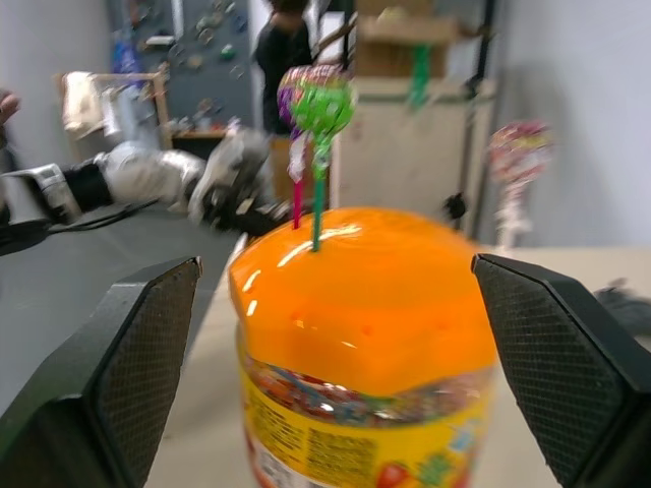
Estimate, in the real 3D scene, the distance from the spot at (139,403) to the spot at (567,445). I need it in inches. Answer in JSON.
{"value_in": 2.8}

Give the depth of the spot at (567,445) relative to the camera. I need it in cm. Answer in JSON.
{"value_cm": 6.7}

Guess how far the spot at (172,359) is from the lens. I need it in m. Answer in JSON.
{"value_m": 0.080}

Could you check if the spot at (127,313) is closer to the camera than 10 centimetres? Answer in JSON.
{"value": true}

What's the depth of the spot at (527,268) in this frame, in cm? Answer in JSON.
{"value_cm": 8.5}

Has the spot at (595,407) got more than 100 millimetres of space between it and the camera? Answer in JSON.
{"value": false}

